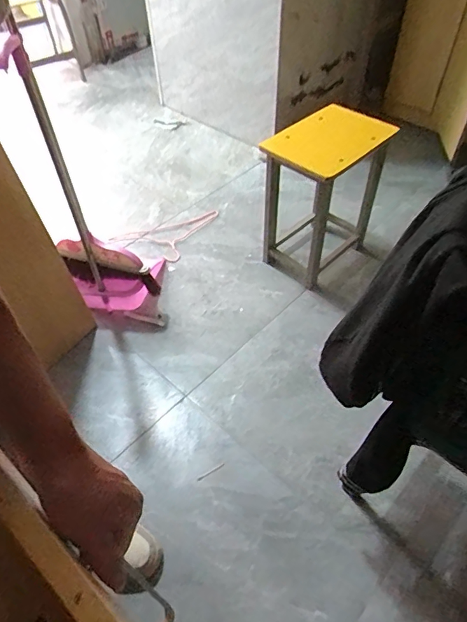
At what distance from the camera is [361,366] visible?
0.629m

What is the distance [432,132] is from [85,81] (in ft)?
5.563

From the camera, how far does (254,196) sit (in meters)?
1.585

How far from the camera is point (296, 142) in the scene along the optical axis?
1136 millimetres

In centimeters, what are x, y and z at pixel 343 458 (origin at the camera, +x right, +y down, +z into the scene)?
(25.5, 34.0, 101.6)

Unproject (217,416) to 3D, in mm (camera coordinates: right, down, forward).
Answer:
(-40, 264, 1095)

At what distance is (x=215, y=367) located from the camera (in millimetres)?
1160

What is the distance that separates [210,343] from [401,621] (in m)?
0.732

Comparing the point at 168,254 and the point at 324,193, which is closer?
the point at 324,193

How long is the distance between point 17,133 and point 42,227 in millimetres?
218

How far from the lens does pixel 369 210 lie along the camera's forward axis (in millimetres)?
1580

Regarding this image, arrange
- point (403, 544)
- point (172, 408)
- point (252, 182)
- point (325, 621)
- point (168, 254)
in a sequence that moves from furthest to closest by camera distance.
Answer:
1. point (252, 182)
2. point (168, 254)
3. point (172, 408)
4. point (403, 544)
5. point (325, 621)

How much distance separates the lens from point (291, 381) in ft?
3.779

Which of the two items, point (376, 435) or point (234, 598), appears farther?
point (234, 598)

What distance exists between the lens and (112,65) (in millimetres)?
2447

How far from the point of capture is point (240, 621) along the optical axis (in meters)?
0.819

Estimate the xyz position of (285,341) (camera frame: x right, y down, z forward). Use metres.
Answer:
(0.143, 0.085, 1.217)

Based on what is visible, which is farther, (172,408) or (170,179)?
(170,179)

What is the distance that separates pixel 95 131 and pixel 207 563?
6.087ft

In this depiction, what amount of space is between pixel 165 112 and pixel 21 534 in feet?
6.693

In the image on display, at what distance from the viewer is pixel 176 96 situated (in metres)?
1.943

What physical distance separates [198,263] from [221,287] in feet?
0.432

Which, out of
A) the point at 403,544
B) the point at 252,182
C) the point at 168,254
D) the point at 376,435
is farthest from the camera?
the point at 252,182
